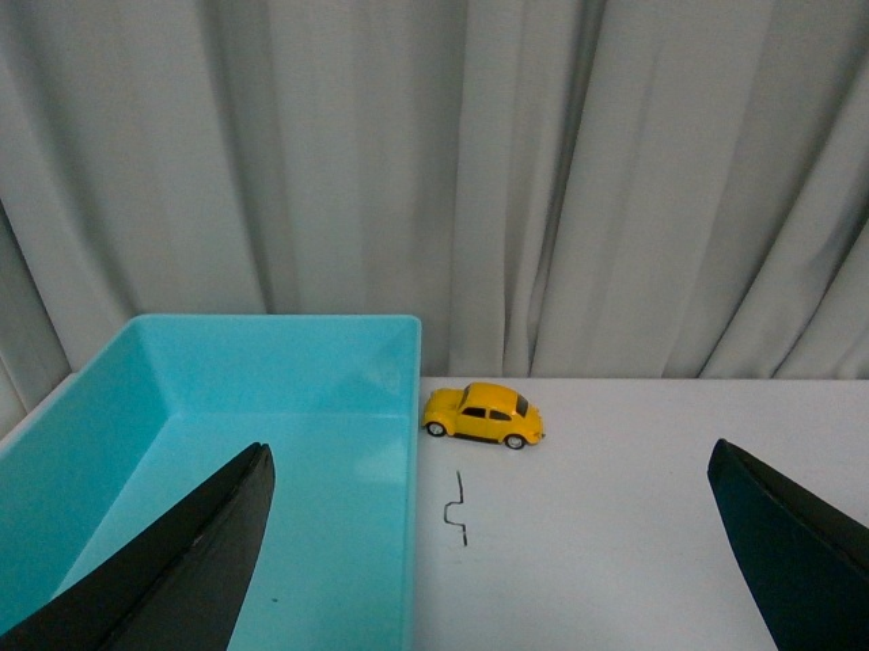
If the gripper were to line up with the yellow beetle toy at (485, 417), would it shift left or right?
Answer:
Right.
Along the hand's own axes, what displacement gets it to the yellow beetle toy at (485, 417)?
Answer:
Right by 3.5 centimetres, down by 21.9 centimetres and forward by 28.2 centimetres.
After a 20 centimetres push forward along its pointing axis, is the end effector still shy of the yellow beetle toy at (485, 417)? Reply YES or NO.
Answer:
YES.
